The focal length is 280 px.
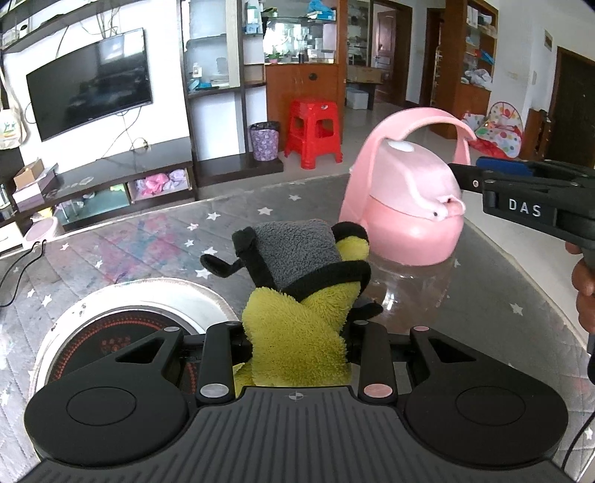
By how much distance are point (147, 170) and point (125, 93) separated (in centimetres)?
70.5

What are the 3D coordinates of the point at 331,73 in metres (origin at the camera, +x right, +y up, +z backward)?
(0.306, 1.490, -2.085)

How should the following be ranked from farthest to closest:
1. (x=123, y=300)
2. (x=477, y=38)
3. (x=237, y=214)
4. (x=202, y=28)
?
(x=477, y=38) → (x=202, y=28) → (x=237, y=214) → (x=123, y=300)

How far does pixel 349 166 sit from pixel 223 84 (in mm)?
1175

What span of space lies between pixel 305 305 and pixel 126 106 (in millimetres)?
2227

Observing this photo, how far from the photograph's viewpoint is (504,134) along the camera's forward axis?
2786 millimetres

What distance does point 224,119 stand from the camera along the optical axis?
194.8 cm

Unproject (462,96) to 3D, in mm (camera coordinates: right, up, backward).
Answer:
(2137, 1919, -2748)

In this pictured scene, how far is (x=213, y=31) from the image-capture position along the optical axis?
134.9 cm

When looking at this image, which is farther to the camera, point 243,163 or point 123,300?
point 243,163

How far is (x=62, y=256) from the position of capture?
38.6 cm

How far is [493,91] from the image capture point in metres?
2.783

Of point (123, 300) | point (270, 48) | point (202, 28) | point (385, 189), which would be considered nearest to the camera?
point (385, 189)

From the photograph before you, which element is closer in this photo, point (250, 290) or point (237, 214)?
point (250, 290)

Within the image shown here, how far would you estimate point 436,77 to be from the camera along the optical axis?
9.478 feet

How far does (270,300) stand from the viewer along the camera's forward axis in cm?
10.6

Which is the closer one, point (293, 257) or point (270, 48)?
point (293, 257)

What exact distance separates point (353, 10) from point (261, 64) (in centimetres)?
279.1

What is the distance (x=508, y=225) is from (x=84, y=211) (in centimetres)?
319.1

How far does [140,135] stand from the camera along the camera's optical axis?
182.2 cm

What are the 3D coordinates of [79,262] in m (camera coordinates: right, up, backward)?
(-0.376, -0.031, -0.375)

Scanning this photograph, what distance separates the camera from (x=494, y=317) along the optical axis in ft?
0.978

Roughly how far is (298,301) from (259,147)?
2.059 meters
